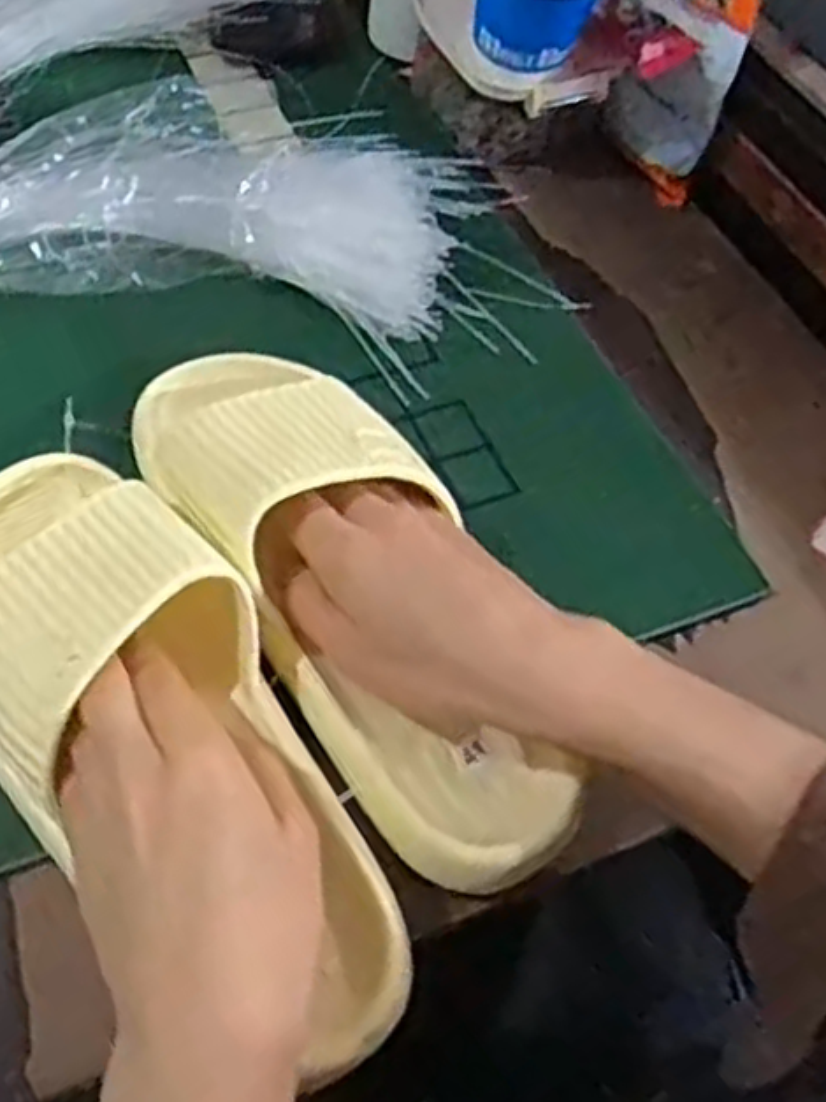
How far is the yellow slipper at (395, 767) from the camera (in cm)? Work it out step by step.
Edges: (204, 355), (544, 866)
Real size across the line of sight: about 24.7 cm
Apparent size = sqrt((544 - 204)^2 + (866 - 355)^2) = 614 px
Focal length: about 1130 px
Depth = focal length * real size / apparent size = 1130 * 24.7 / 614 = 45.5 cm
